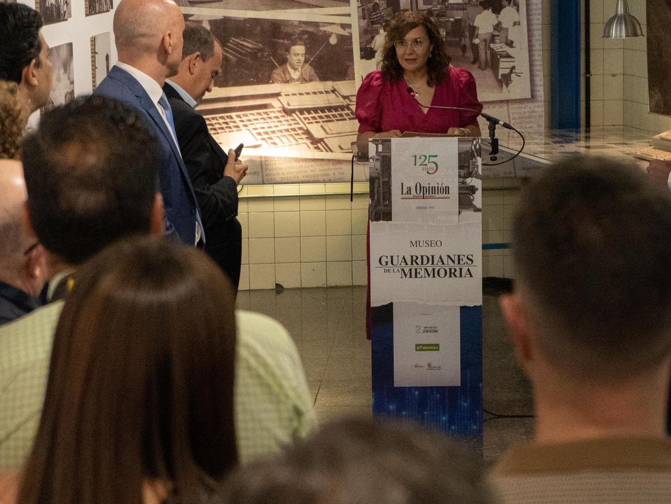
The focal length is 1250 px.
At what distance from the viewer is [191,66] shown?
18.3ft

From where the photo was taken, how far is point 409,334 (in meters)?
5.24

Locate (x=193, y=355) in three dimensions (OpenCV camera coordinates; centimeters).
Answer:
(-17, 13, 154)

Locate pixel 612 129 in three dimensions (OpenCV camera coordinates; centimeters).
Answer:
(225, -100, 1012)

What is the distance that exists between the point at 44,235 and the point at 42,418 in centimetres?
80

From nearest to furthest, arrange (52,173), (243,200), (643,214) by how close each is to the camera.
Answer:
1. (643,214)
2. (52,173)
3. (243,200)

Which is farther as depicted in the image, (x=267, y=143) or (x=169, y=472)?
(x=267, y=143)

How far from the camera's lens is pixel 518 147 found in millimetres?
9254

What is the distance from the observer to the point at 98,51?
6412 millimetres

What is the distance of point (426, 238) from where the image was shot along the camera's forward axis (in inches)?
203

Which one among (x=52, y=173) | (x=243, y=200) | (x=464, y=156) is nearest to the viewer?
(x=52, y=173)

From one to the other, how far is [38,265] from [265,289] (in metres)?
6.57

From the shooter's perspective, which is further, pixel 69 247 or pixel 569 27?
pixel 569 27

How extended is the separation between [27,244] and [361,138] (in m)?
3.74

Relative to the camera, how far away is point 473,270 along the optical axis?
5.17m

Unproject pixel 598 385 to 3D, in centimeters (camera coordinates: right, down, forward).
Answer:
(30, 15, 140)

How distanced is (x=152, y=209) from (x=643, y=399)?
1234 millimetres

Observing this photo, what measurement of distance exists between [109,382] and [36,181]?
34.7 inches

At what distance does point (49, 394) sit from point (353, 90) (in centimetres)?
784

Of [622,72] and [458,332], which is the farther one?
[622,72]

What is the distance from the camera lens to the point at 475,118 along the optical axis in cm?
674

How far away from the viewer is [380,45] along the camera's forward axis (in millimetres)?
9134

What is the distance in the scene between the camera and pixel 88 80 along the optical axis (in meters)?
6.17
